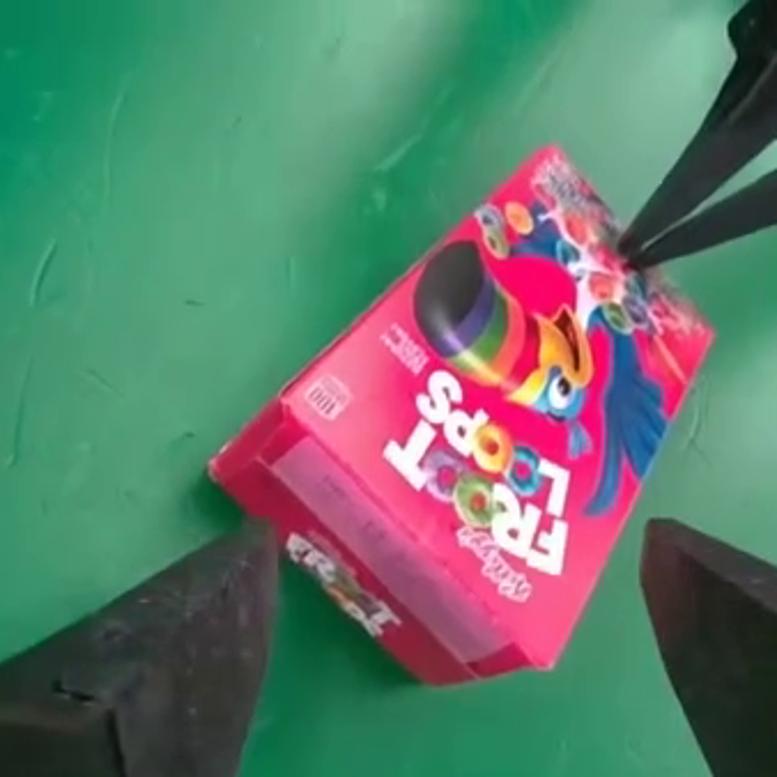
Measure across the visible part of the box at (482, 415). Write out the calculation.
Actual size: about 6.8 cm
Edges: (377, 304), (610, 551)
Size in pixels = sqrt((610 - 377)^2 + (551 - 304)^2) = 340 px
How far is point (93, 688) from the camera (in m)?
0.060
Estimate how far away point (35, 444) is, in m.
0.143
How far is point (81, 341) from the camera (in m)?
0.155
